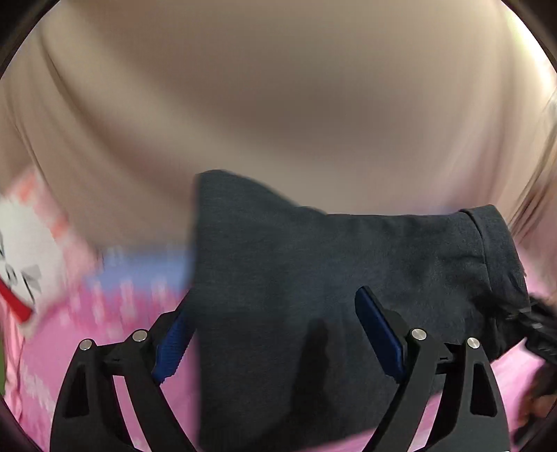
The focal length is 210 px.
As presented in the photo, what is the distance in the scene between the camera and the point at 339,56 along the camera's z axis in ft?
0.578

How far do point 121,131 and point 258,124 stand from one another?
206 millimetres

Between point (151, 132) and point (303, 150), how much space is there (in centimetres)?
20.9

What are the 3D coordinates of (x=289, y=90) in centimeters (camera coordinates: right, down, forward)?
(1.1, -16.4, 20.9)

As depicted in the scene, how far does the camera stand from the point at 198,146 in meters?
0.252

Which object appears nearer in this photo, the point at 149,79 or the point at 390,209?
the point at 149,79

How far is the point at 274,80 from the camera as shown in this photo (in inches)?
7.85

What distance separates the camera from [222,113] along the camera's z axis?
0.743 feet

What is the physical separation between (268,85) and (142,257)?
447 millimetres

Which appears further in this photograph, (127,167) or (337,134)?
(127,167)

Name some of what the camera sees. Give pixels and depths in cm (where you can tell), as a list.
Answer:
- dark grey pants [313,265]
- pink patterned cover [104,312]: 29.3 cm

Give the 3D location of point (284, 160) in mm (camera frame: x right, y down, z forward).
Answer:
(5, -96, 273)

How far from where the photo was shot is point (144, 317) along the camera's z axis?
29.5 centimetres

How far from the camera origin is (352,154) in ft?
0.877

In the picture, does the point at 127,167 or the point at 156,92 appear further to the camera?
the point at 127,167

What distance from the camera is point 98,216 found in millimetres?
352

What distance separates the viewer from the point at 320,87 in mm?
205

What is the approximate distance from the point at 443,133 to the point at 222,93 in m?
0.332
